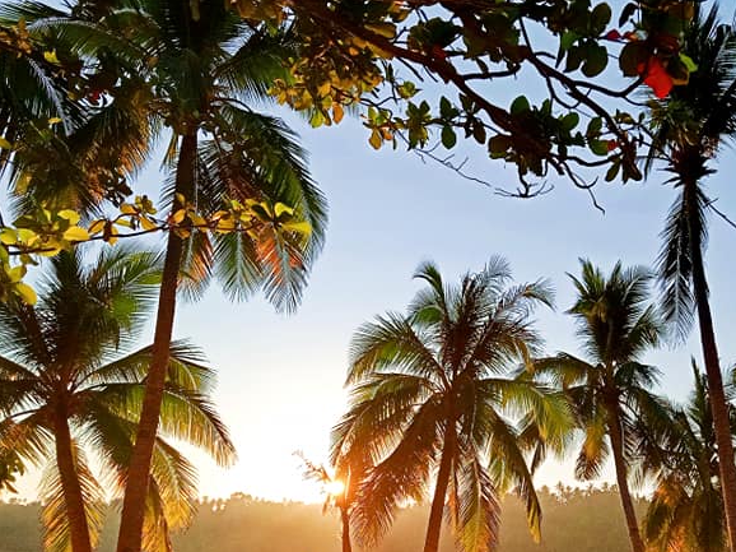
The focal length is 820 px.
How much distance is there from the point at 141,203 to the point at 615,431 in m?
19.2

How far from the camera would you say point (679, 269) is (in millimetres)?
17155

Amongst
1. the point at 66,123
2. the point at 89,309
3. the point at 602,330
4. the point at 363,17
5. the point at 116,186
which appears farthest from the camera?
the point at 602,330

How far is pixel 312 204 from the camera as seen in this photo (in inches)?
577

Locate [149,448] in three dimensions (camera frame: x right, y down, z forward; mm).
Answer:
(-3373, 2687, 12961)

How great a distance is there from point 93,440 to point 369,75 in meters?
14.1

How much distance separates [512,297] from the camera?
55.5 feet

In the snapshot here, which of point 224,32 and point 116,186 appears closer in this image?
point 116,186

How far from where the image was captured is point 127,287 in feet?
52.6

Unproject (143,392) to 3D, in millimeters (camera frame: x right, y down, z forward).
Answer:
(-4100, 2150, 15403)

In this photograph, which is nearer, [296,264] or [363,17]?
[363,17]

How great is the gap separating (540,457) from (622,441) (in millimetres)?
2197

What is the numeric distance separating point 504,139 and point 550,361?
19.1m

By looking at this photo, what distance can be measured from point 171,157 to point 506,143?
13480 mm

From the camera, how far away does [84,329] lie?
1504 centimetres

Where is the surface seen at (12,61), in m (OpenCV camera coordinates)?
(-3.85, -2.31, 9.52)

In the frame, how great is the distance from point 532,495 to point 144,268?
30.4ft

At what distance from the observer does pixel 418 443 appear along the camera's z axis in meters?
16.2

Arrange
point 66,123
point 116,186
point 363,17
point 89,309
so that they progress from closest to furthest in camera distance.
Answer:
point 363,17, point 116,186, point 66,123, point 89,309

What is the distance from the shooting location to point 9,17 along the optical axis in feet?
43.1

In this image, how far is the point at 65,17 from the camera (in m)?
13.5

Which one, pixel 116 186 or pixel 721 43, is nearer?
pixel 116 186

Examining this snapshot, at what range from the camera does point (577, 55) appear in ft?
6.85
